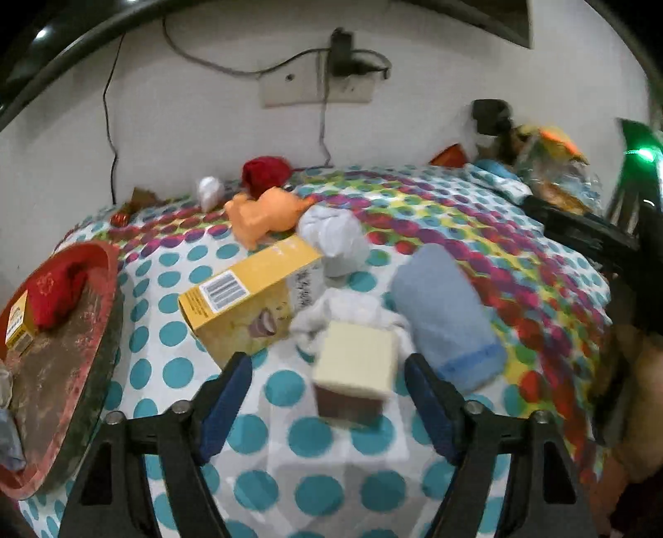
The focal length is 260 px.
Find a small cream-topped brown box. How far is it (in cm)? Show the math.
Location: (355, 365)
Opposite edges: (314, 366), (394, 380)
Span in pixels = √((394 - 314)² + (380 - 366)²) = 81 px
True span ≈ 2.9 cm
Distance = focal length · true span / span in pixels = 260 · 2.9 / 81 = 9.3 cm
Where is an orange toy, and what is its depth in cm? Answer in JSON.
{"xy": [277, 210], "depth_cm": 22.6}
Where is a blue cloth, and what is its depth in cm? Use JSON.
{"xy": [454, 335], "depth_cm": 12.9}
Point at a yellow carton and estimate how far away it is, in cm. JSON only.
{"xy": [245, 307], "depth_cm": 13.1}
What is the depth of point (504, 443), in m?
0.05
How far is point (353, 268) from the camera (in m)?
0.19
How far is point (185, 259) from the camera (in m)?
0.23
